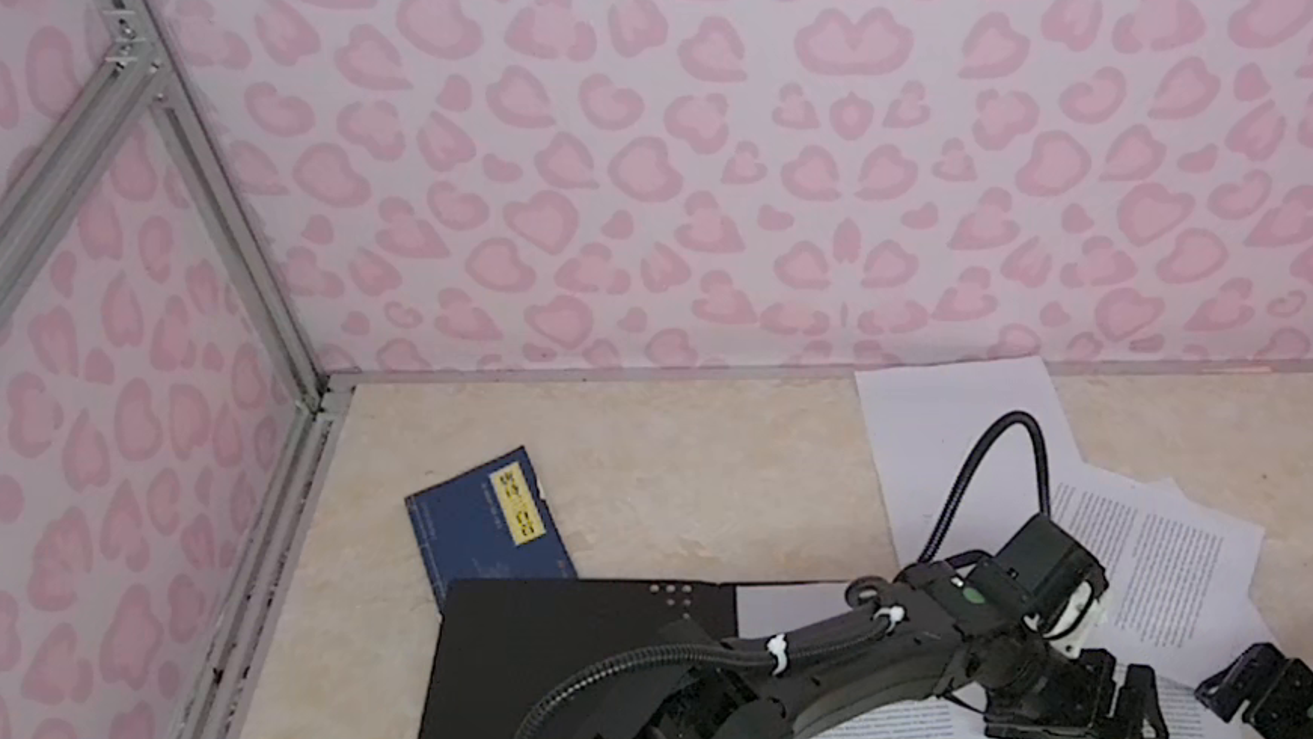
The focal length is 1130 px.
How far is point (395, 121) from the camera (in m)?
1.036
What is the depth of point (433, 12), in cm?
95.7
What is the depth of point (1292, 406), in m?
1.211
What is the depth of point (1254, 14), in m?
0.964
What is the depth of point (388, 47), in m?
0.981
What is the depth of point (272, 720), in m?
0.993
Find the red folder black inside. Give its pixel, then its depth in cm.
(498, 625), 104.2 cm
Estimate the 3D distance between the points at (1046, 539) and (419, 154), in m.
0.687
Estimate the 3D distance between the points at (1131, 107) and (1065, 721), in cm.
56.0
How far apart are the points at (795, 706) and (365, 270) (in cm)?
78.8
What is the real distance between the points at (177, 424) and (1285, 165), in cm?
106.2
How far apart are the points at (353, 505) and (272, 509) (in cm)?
11.9
